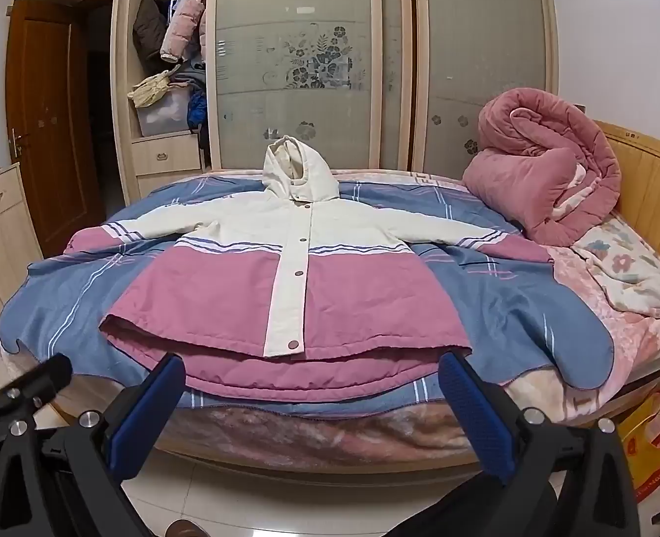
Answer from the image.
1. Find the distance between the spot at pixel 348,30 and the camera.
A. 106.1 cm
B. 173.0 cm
A
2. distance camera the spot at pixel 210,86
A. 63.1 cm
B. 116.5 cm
B
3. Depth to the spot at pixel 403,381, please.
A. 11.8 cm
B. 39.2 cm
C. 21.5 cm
B
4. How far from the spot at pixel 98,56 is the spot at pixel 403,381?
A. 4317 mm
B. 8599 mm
A
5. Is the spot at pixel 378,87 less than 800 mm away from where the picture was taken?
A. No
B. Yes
A
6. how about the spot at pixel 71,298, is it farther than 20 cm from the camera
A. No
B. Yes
B
